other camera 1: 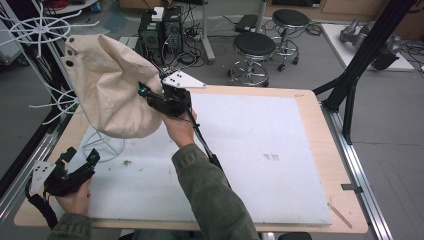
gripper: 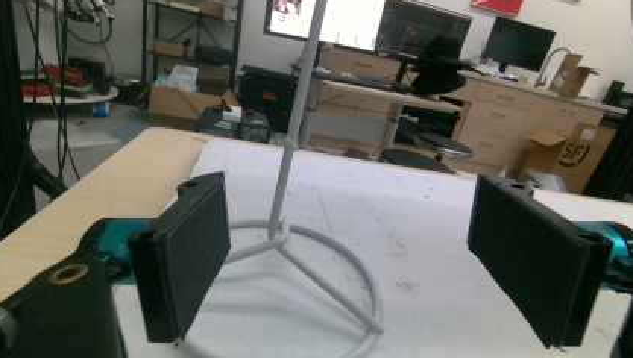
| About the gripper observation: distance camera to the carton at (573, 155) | 101.7 inches. |
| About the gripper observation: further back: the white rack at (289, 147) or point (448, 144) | Point (448, 144). |
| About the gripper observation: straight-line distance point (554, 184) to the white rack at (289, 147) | 105.3 inches. |
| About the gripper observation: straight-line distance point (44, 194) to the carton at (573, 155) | 130.7 inches. |
